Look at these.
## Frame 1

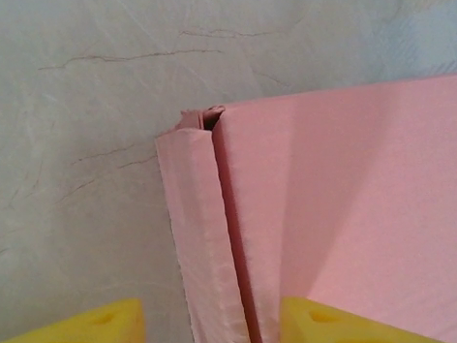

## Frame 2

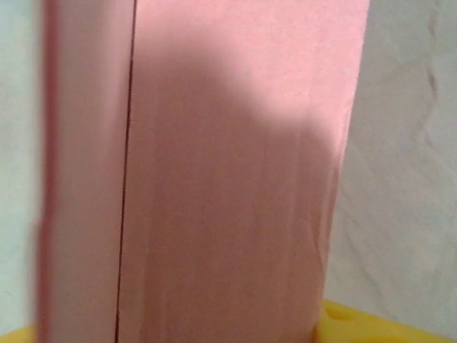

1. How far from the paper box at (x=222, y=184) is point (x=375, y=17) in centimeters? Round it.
approx. 13 cm
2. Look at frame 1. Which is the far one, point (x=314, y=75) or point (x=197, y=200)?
point (x=314, y=75)
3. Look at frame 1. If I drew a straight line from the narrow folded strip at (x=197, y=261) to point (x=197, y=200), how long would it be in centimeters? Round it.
approx. 2 cm
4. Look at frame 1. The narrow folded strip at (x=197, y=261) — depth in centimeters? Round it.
approx. 10 cm
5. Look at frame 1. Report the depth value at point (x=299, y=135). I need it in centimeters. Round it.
approx. 11 cm
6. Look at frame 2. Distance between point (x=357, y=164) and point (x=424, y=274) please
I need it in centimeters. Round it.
approx. 5 cm
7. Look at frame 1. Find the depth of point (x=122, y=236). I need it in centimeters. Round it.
approx. 11 cm
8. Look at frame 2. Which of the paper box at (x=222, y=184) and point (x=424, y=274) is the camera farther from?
point (x=424, y=274)
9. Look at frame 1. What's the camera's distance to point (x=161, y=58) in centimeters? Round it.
approx. 13 cm
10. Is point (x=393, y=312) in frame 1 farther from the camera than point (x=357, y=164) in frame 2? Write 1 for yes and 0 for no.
0
